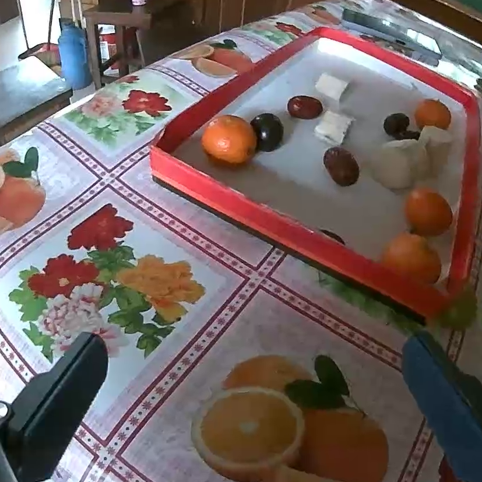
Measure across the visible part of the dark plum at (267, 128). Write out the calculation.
Actual size ≈ 2.9 cm
Edges: (264, 112), (273, 151)
Size in pixels = sqrt((273 - 264)^2 + (151 - 112)^2) = 40 px
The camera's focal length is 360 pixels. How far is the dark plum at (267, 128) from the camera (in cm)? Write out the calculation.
Depth = focal length * actual size / size in pixels = 360 * 2.9 / 40 = 26.1 cm
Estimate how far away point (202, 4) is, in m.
1.29
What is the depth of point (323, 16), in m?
0.46
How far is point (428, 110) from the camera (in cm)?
28.7
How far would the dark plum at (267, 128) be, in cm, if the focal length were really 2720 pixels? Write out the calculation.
Depth = focal length * actual size / size in pixels = 2720 * 2.9 / 40 = 197.2 cm
